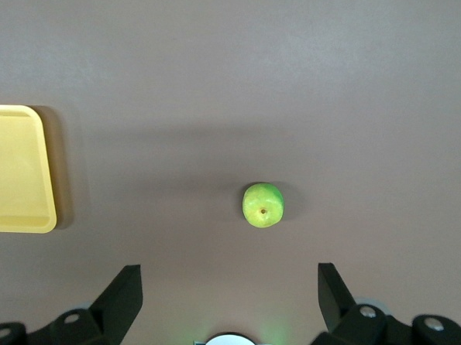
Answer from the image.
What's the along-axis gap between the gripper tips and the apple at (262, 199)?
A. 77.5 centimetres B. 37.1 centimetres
B.
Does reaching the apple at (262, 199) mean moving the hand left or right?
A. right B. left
A.
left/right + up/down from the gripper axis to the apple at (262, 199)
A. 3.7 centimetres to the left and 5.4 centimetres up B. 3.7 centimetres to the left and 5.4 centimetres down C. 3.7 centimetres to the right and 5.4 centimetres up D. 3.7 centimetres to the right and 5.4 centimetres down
D.
